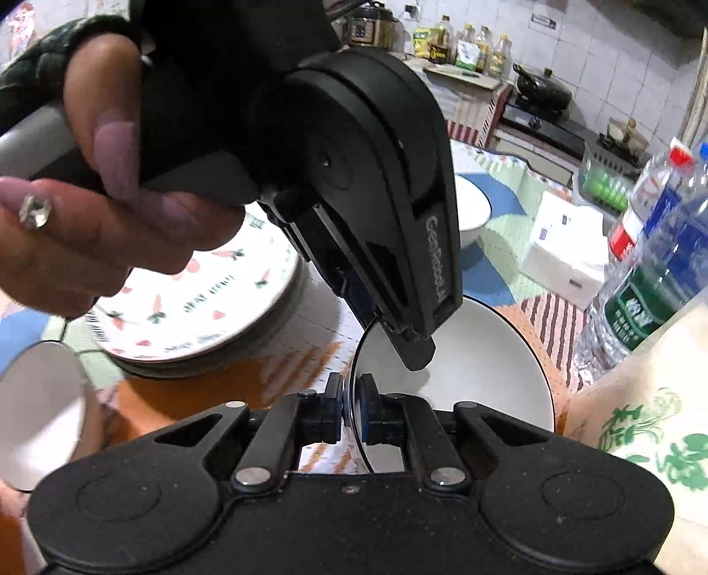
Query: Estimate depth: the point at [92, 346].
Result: roughly 24.0 centimetres
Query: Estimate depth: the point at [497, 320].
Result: roughly 15.9 centimetres
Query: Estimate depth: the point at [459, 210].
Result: roughly 33.2 centimetres
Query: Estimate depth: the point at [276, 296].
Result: roughly 22.4 centimetres
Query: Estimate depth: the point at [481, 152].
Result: roughly 52.7 centimetres
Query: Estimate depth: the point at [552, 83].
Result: roughly 92.9 centimetres
